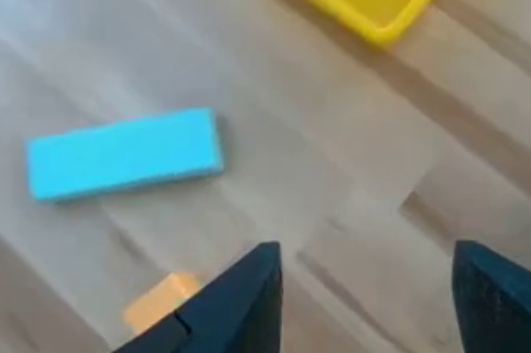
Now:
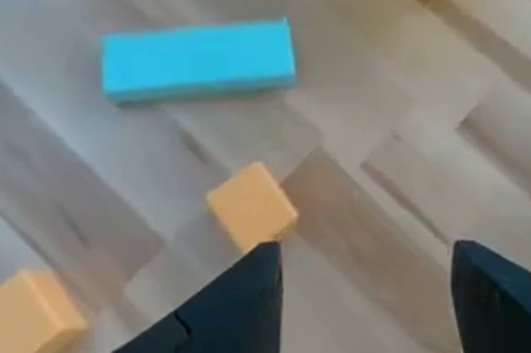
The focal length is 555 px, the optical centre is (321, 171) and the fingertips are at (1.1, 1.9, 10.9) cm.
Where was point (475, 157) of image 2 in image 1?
[421, 240]
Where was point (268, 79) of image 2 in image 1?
[194, 171]
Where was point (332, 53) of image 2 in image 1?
[266, 134]
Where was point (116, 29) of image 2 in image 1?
[47, 131]
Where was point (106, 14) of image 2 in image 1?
[39, 112]
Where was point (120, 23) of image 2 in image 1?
[53, 119]
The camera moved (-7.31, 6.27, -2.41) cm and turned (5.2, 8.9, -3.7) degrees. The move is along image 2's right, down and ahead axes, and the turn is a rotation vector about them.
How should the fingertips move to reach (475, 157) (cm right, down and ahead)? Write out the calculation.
Same point in image 1: (421, 240)
Lens distortion: small
Corrected for the turn = (421, 240) rotated by (-5.2, -8.9, 3.7) degrees = (328, 294)
Shift in x = 328 - 475 = -147 px
Pixels from centre = 328 - 321 = 7 px
Depth = (focal length · move right - pixels from centre · move ahead) / shift = (555 · (-7.31) - 7 · (-2.41)) / (-147) = (-4057.05 - (-16.87)) / (-147) = -4040.18 / (-147) = 27.5 cm
Right of the camera = (x - centre x) · depth / focal length = (475 - 321) · 27.5 / 555 = 7.6 cm
Down from the camera = (y - centre y) · depth / focal length = (157 - 171) · 27.5 / 555 = -0.7 cm
From the fingertips = (right, down, depth) - fingertips = (7.6, -0.7, 27.5) - (1.1, 1.9, 10.9) = (6.5, -2.6, 16.6) cm
Between the fingers? no
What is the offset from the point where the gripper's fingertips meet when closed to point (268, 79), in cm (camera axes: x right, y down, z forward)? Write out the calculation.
Same point in image 1: (194, 171)
Lens distortion: small
Corrected for the turn = (194, 171) rotated by (-5.2, -8.9, 3.7) degrees = (97, 211)
Shift in x = 97 - 268 = -171 px
Pixels from centre = 97 - 321 = -224 px
Depth = (focal length · move right - pixels from centre · move ahead) / shift = (555 · (-7.31) - (-224) · (-2.41)) / (-171) = (-4057.05 - 539.84) / (-171) = -4596.89 / (-171) = 26.9 cm
Right of the camera = (x - centre x) · depth / focal length = (268 - 321) · 26.9 / 555 = -2.6 cm
Down from the camera = (y - centre y) · depth / focal length = (79 - 171) · 26.9 / 555 = -4.5 cm
From the fingertips = (right, down, depth) - fingertips = (-2.6, -4.5, 26.9) - (1.1, 1.9, 10.9) = (-3.7, -6.4, 16.0) cm
Between the fingers? no
